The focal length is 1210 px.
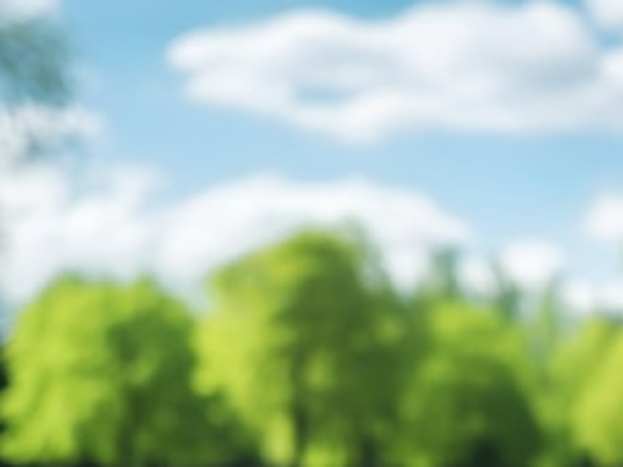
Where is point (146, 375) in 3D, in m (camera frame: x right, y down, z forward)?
(-8.22, 7.14, 60.76)

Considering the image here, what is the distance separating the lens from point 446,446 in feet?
232

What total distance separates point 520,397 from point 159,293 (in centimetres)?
2388

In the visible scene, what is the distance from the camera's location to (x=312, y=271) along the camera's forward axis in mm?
55830

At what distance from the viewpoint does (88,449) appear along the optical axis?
60.3 meters

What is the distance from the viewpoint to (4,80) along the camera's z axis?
103 ft

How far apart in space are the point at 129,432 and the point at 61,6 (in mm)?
32448

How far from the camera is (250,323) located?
5618 centimetres

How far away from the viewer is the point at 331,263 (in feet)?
185

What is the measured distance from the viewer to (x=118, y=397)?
60219 millimetres

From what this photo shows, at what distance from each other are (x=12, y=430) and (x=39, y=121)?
3580 centimetres

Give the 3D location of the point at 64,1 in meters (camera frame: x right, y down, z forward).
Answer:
(-6.43, -6.02, 32.98)

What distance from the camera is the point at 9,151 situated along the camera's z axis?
31.2m

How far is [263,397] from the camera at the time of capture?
5600cm

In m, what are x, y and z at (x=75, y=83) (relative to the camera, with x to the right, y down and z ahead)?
(-5.98, -3.77, 31.87)
